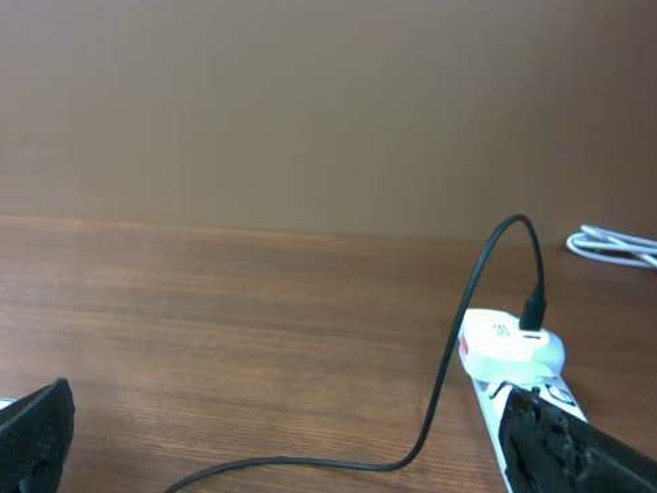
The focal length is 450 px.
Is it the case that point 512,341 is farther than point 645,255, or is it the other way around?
point 645,255

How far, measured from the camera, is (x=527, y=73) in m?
0.552

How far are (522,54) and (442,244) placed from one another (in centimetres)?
25.2

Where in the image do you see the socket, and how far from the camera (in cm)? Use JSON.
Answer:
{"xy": [512, 349], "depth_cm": 33.7}

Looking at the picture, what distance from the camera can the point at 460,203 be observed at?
0.625 meters

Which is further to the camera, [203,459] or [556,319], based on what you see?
[556,319]

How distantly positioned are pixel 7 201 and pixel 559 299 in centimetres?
77.1

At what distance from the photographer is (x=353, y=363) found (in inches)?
15.44

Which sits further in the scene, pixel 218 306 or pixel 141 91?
pixel 141 91

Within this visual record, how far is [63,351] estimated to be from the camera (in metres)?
0.378

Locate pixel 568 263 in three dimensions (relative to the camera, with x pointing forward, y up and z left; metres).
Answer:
(0.602, -0.022, -0.309)

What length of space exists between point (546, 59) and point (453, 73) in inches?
4.17

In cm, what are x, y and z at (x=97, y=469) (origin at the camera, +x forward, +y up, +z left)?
(27.7, -14.6, 15.1)

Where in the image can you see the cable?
(446, 359)

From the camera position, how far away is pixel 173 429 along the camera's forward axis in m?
0.311

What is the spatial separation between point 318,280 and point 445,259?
179 mm

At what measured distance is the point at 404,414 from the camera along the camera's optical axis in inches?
13.53

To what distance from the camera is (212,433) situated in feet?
1.023

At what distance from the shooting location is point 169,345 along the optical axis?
1.294 ft
